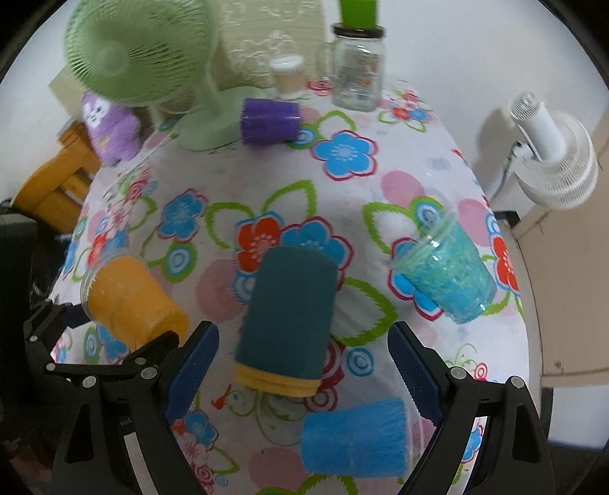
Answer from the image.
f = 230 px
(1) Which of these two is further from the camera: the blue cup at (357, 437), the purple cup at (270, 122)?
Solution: The purple cup
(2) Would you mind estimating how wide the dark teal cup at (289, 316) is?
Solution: 6.3 cm
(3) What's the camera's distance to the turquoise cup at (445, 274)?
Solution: 14.8 cm
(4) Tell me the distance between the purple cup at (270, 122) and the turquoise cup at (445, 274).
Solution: 24.7 cm
